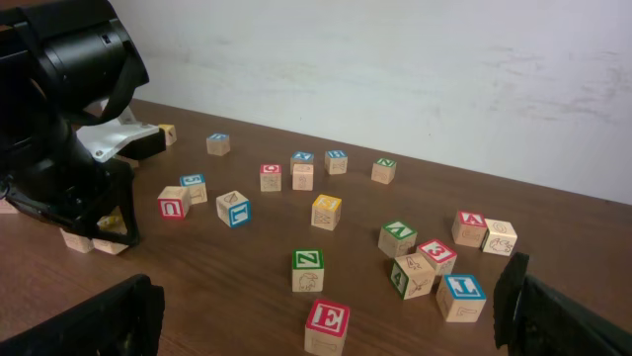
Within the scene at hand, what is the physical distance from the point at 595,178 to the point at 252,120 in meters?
0.66

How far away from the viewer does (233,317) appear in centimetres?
28.9

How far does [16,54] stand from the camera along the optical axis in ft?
0.64

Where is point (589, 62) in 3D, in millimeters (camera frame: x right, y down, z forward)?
(395, -163, 454)

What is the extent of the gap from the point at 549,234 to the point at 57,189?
55.1 cm

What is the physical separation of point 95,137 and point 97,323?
28.5 cm

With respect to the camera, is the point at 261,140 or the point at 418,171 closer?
the point at 418,171

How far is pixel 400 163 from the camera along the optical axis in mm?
596

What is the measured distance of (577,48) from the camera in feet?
1.49

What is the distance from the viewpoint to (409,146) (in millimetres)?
618

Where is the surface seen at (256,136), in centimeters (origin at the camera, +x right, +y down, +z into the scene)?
(-12.0, -8.4, 67.6)

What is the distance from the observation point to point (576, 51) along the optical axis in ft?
1.49

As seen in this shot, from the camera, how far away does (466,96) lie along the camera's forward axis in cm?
53.9

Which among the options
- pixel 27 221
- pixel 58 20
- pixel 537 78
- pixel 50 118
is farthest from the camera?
pixel 537 78

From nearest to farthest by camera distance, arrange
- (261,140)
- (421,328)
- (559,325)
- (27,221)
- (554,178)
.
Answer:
1. (559,325)
2. (421,328)
3. (27,221)
4. (554,178)
5. (261,140)

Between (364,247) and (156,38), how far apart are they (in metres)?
0.72

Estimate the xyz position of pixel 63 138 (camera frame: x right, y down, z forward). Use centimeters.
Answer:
(-19.2, -2.9, 24.4)

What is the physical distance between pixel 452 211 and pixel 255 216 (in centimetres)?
28.3

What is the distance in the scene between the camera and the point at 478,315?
0.29 metres

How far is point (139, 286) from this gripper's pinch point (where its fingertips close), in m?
0.05

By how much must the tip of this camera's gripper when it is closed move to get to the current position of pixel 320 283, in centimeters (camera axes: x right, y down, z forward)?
(0.7, 7.0, 22.1)

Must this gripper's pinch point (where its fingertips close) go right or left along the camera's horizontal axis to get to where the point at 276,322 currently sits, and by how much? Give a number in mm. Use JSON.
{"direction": "left", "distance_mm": 32}

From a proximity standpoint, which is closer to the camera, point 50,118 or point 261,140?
point 50,118

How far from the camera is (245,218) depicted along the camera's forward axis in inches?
16.17

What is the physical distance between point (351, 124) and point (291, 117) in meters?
0.14

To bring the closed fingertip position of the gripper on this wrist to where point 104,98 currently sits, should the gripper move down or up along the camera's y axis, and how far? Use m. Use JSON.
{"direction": "up", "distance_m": 0.093}
